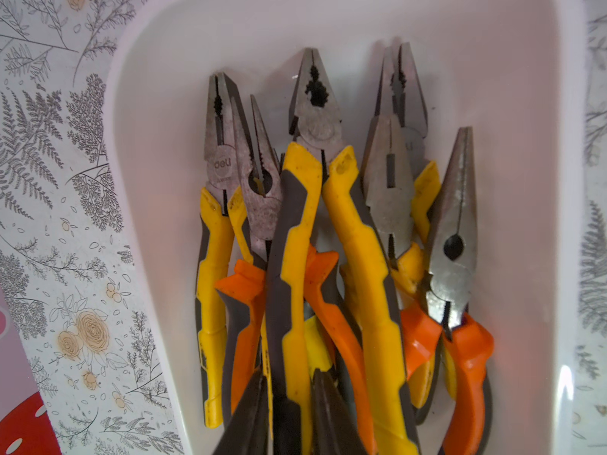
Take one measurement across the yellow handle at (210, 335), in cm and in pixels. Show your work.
True size ≈ 11.5 cm
Opposite edges: (206, 425), (217, 202)
Apparent size = √((217 − 206)² + (425 − 202)²) = 223 px
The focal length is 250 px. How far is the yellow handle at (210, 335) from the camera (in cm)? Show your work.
Depth = focal length × true size / apparent size = 250 × 11.5 / 223 = 12.9 cm
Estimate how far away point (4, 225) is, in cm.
24.0
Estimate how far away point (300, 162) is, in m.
0.10
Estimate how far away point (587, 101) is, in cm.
11.5
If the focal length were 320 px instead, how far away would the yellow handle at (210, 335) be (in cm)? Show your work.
Depth = focal length × true size / apparent size = 320 × 11.5 / 223 = 16.5 cm
